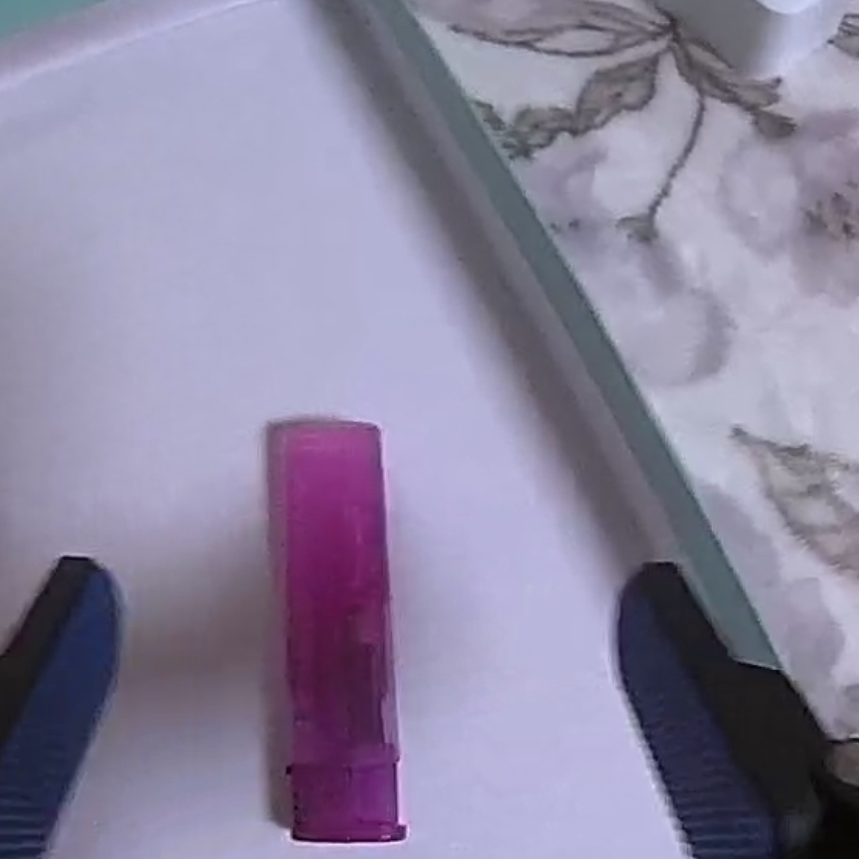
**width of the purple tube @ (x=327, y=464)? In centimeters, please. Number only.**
1.9

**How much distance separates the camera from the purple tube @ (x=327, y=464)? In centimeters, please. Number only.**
18.3

